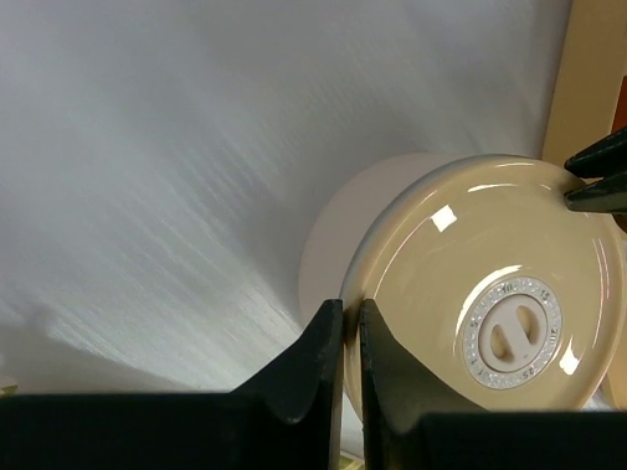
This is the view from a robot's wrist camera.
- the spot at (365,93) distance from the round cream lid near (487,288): 9.8 centimeters
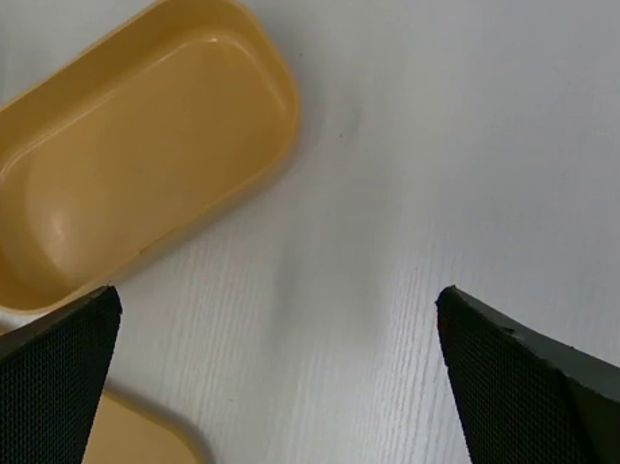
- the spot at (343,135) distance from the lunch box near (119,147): 12.5 centimeters
